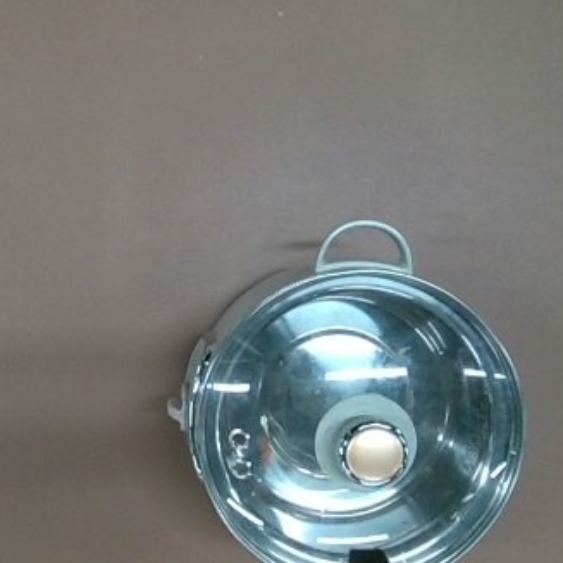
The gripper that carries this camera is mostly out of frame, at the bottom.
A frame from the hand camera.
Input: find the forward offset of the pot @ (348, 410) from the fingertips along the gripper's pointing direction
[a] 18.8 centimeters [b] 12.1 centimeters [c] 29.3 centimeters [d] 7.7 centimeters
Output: c
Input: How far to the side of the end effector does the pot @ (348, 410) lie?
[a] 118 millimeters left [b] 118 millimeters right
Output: b
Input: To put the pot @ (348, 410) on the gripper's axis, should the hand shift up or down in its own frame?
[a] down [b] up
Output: a
